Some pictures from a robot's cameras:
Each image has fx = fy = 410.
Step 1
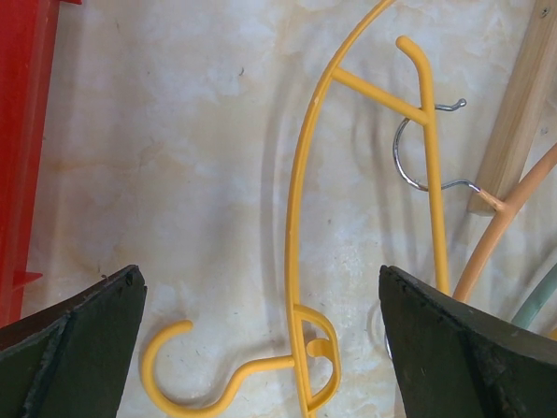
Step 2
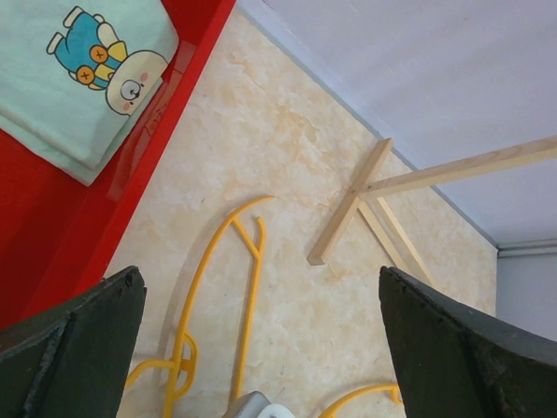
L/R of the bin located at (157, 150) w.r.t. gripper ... left
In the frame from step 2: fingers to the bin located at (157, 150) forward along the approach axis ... 6.5 in
